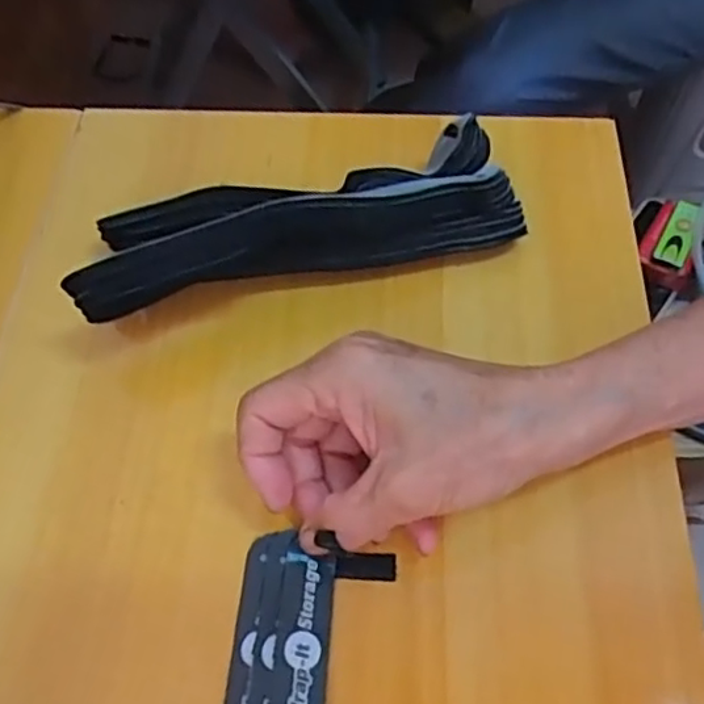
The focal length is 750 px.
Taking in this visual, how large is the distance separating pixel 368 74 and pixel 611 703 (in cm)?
102.3

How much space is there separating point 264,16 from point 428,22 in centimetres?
25.2

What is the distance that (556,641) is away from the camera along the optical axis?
272 millimetres

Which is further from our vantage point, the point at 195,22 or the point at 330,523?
the point at 195,22

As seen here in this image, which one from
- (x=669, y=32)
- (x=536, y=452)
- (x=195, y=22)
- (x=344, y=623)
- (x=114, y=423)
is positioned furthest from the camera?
(x=195, y=22)

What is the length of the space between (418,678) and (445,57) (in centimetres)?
105.9

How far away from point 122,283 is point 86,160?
12.7 cm

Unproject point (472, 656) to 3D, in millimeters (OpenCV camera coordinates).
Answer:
(43, 110, 269)

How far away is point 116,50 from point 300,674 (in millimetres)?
1183

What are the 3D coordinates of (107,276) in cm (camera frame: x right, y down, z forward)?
(-10.1, -3.1, 30.6)

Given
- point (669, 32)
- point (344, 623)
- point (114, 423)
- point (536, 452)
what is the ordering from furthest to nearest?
point (669, 32)
point (114, 423)
point (344, 623)
point (536, 452)

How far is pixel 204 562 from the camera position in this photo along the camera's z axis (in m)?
0.294

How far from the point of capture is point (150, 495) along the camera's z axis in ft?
0.998

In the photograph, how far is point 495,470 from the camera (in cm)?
24.9

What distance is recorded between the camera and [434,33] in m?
1.126

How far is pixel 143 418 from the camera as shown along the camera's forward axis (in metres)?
0.322

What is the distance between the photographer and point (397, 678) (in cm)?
26.4

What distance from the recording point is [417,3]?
1.090m

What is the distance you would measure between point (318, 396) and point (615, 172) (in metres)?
0.224

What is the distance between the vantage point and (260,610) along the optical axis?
0.909 feet

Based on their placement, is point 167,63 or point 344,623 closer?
point 344,623

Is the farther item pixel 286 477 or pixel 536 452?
pixel 286 477

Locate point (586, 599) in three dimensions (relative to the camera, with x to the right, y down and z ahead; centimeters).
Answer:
(8.8, 9.3, 28.0)
